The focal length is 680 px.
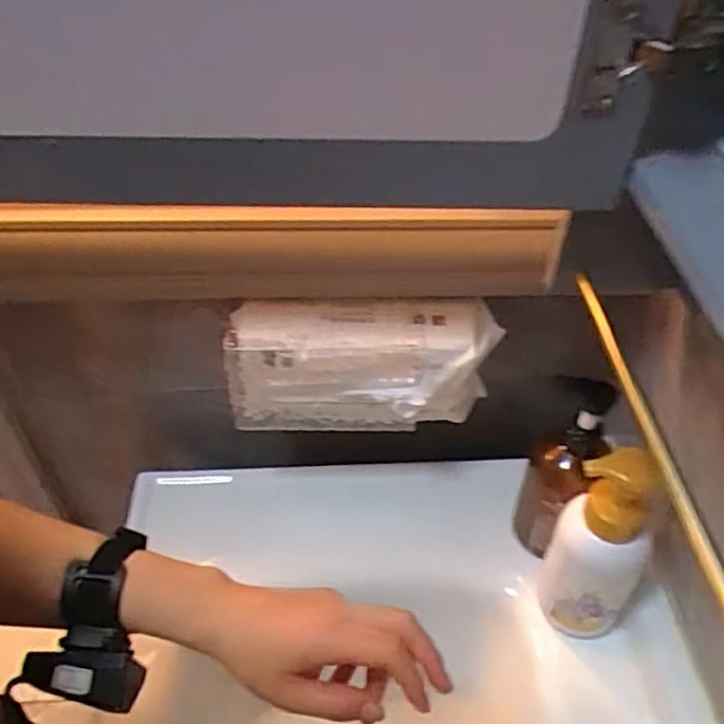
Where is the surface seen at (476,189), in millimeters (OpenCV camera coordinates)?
(74, -112, 444)

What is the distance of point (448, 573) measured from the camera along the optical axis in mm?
673

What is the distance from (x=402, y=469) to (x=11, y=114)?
494 millimetres

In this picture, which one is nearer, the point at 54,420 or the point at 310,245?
the point at 310,245

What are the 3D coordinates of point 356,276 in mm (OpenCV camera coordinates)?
(-5, -76, 605)

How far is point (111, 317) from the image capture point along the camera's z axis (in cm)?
65.9

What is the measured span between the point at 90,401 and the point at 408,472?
0.358 m

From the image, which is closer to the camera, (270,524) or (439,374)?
(439,374)

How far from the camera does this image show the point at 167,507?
72.0 centimetres

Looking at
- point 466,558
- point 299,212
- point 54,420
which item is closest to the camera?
point 299,212

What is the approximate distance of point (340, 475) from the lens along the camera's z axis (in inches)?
29.05

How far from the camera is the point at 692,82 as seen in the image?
401 mm

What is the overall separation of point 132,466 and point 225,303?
0.295m

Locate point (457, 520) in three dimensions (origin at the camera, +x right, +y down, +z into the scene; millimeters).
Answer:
(97, 162, 696)

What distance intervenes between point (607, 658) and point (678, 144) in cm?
44.5

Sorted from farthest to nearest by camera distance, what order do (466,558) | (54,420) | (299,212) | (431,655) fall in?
(54,420) → (466,558) → (299,212) → (431,655)

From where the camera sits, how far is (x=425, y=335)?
59.6cm

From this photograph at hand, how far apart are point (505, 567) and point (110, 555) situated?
0.387m

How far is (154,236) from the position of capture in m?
0.576

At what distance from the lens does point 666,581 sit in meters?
0.598

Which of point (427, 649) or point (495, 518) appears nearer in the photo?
point (427, 649)

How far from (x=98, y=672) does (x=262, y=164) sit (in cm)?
33.3

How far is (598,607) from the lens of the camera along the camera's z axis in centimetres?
56.6
